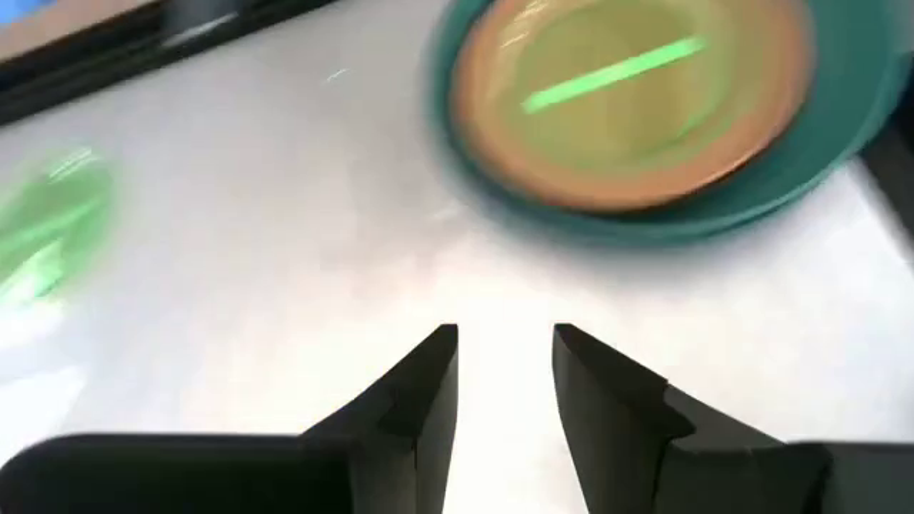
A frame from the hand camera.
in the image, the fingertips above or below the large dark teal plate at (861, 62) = below
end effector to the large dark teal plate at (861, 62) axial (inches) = 6.0
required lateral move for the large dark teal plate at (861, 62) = right
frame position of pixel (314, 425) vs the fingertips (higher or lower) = lower
